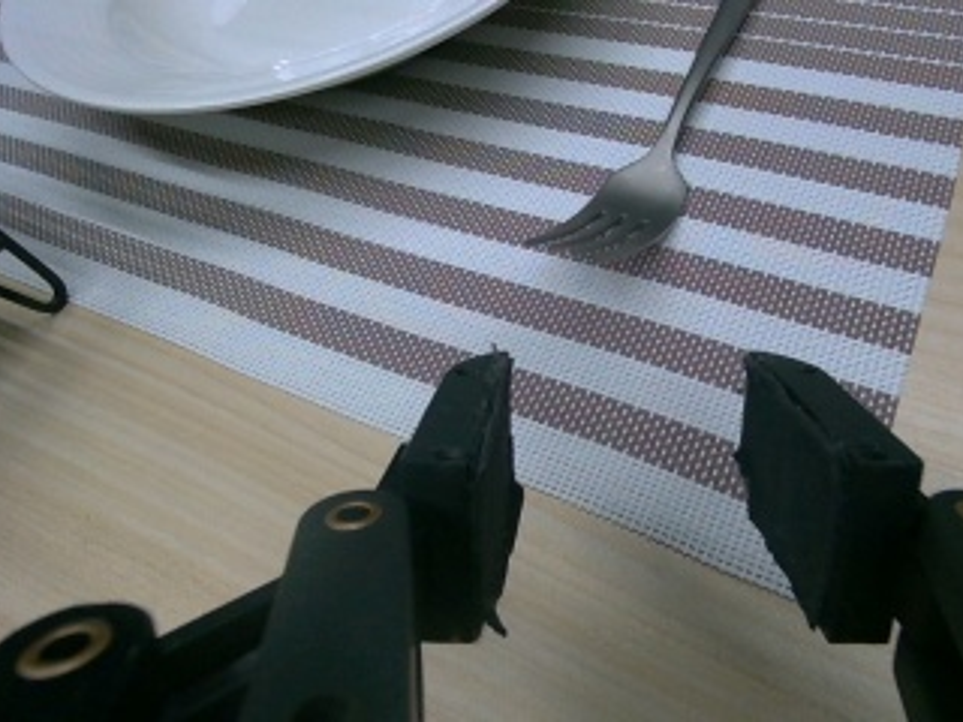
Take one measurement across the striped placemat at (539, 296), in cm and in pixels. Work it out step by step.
Physical size ≈ 23.2 cm
Edge pixels: (73, 296), (922, 296)
Size in the image = 922 − 73 = 849 px
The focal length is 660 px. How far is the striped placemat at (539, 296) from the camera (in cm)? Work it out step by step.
Distance = focal length × physical size / size in the image = 660 × 23.2 / 849 = 18.0 cm
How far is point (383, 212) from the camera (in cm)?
19.0
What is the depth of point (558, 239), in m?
0.17
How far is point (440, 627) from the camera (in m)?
0.07
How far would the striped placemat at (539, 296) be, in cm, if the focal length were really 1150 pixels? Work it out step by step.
Distance = focal length × physical size / size in the image = 1150 × 23.2 / 849 = 31.4 cm
